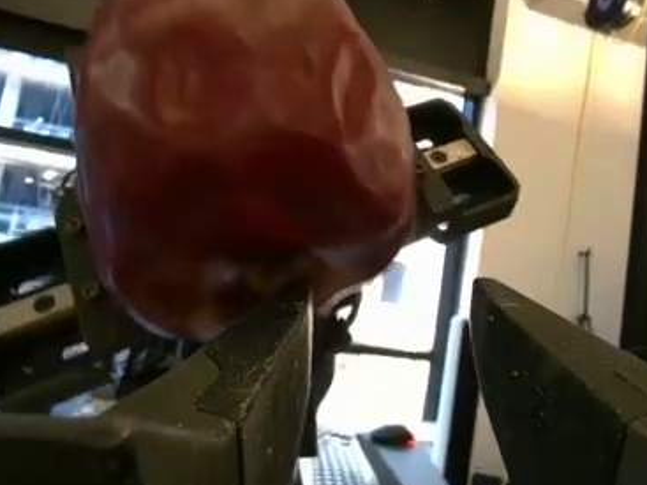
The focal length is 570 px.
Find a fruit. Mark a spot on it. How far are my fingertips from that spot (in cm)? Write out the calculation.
Where the fingertips would meet: pixel (389, 299), depth ≈ 11.0 cm
Fruit: pixel (237, 150), depth ≈ 9.1 cm
Ahead = object depth - fingertip depth = 9.1 - 11.0 = -1.9 cm
Right of the fingertips ≈ -2.6 cm
Down from the fingertips ≈ -2.7 cm
Total distance = √(ahead² + right² + down²) = √((-1.9)² + (-2.6)² + (-2.7)²) = 4.2 cm
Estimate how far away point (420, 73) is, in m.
3.480
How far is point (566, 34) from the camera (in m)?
3.534
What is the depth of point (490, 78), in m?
3.478
